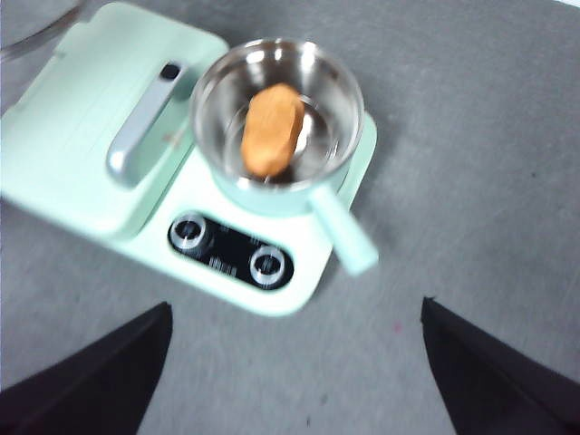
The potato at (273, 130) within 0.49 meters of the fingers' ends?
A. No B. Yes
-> B
